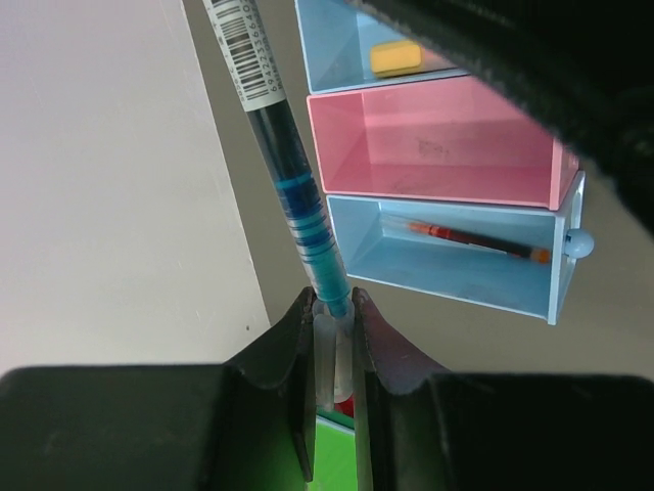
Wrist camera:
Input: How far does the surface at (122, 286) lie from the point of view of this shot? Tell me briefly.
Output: Along the camera's viewing axis, the surface at (122, 286) is 41.1 cm out.
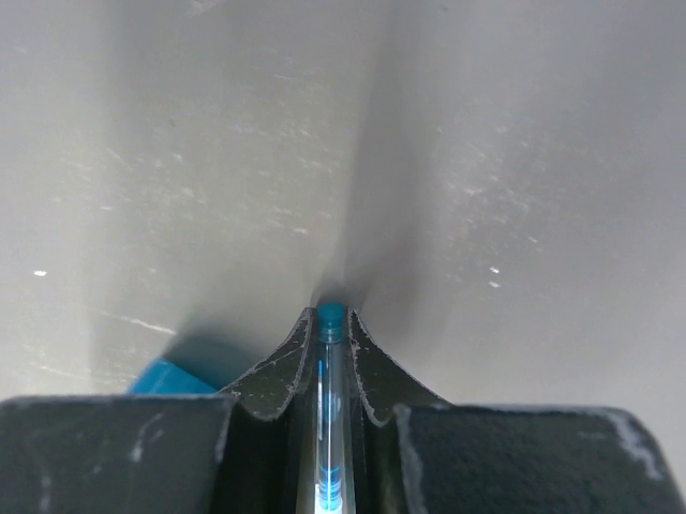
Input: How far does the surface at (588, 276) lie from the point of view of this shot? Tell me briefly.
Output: Along the camera's viewing axis, the surface at (588, 276) is 13.5 cm out.
